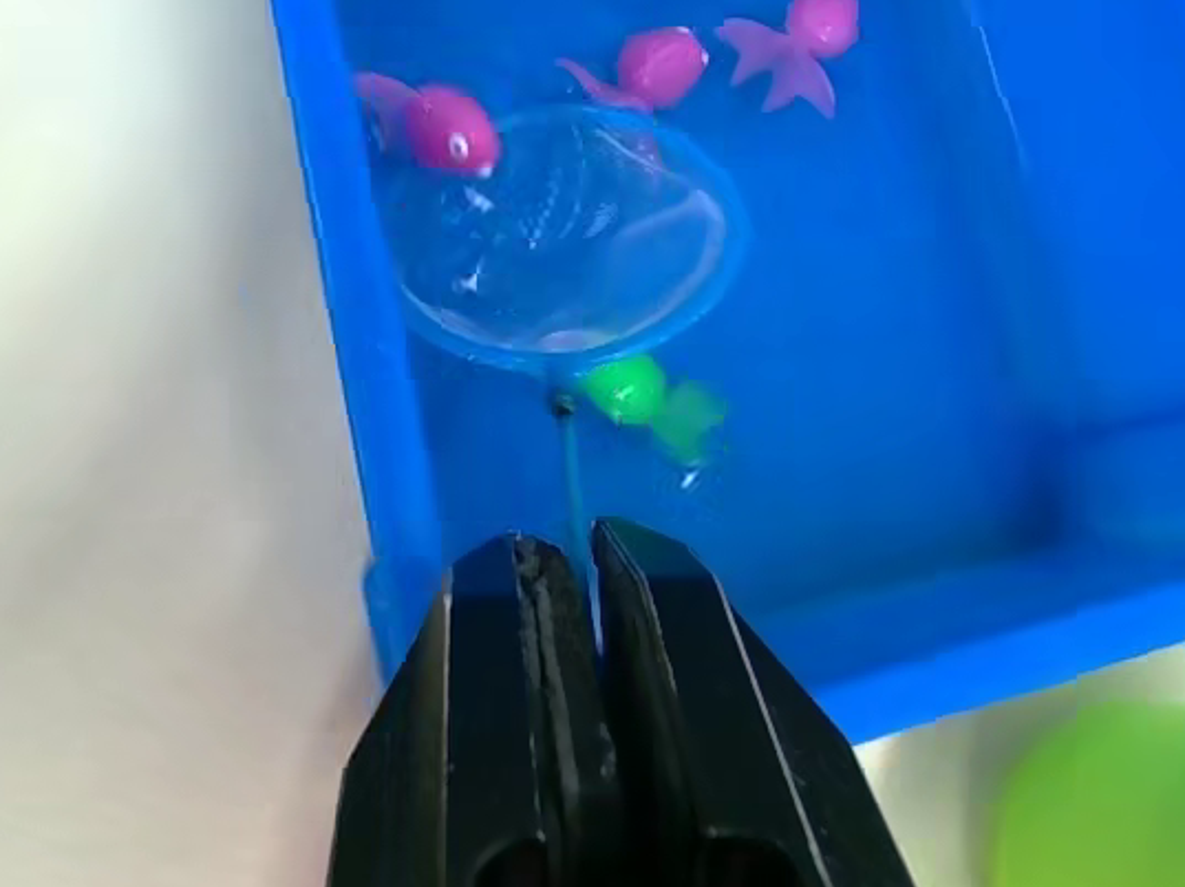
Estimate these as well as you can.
Q1. Jaw opening for the pink fish at (449, 126) in metres?
A1. approximately 0.017 m

Q2. Tell me the distance from the viewpoint to the green fish at (649, 398). I need it in metres.
A2. approximately 0.181 m

Q3. Now find how far the green fish at (649, 398) is from the pink fish at (449, 126). I need it in metres.
A3. approximately 0.071 m

Q4. Depth estimate for the pink fish at (449, 126), please. I need it in metres.
A4. approximately 0.182 m

